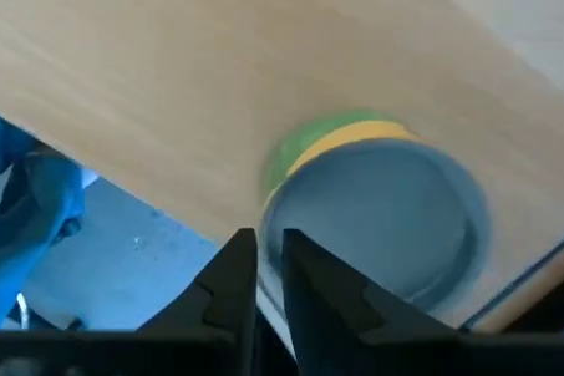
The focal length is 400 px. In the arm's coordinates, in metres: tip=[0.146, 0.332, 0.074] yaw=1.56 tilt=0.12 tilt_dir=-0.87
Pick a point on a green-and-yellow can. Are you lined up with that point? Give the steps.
Green-and-yellow can: at (374, 217)
Going straight down, the gripper lands at: (273, 195)
Offset right in the image: about 0.034 m
Offset up in the image: about -0.009 m
Image right, in the arm's axes = (cos(yaw), sin(yaw)) = (cos(1.56), sin(1.56)) = (0.011, 1.000)
Image up, in the arm's axes = (-sin(yaw), cos(yaw)) = (-1.000, 0.011)
Move = offset right * image right + offset up * image up = 0.034 * (0.011, 1.000) + (-0.009) * (-1.000, 0.011) = (0.009, 0.034) m
Goal = tip + move = (0.146, 0.332) + (0.009, 0.034) = (0.155, 0.366) m
Distance to move = sqrt(0.009^2 + 0.034^2) = 0.035 m
Lined up (within 0.02 m)? 0.035 >= 0.02, so no
